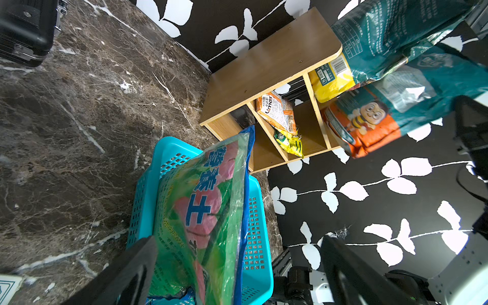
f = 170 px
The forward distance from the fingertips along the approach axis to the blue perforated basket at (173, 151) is 18 cm.
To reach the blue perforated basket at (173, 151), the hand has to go left.
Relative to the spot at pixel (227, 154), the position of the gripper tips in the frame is lower.
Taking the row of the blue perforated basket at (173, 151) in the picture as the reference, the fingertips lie below it.
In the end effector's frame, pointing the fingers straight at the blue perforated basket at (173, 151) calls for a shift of 11 cm to the left and 4 cm down.
